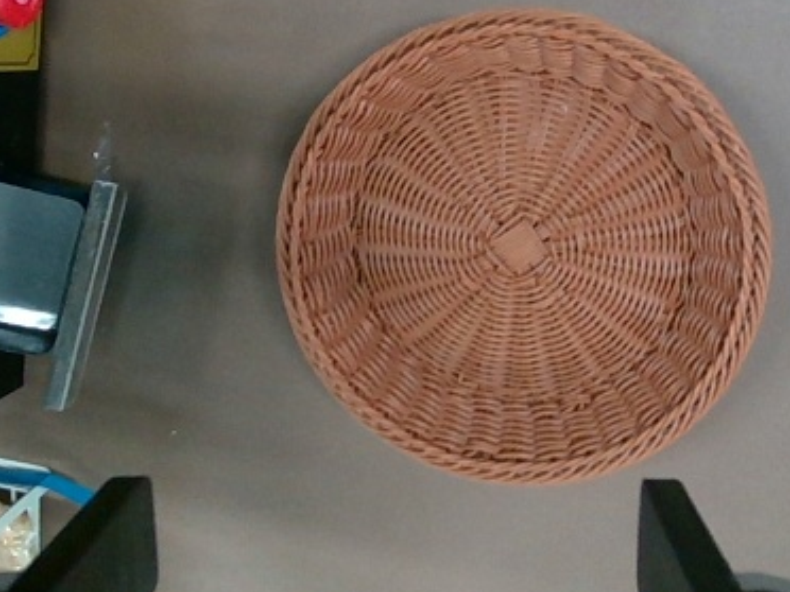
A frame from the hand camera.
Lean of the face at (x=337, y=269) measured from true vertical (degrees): 34 degrees
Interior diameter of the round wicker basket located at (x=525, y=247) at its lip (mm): 273 mm
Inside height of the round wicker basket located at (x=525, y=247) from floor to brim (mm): 43 mm
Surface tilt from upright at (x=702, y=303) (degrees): 35 degrees
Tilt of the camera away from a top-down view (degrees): 23 degrees
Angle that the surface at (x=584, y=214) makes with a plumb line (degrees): 90 degrees
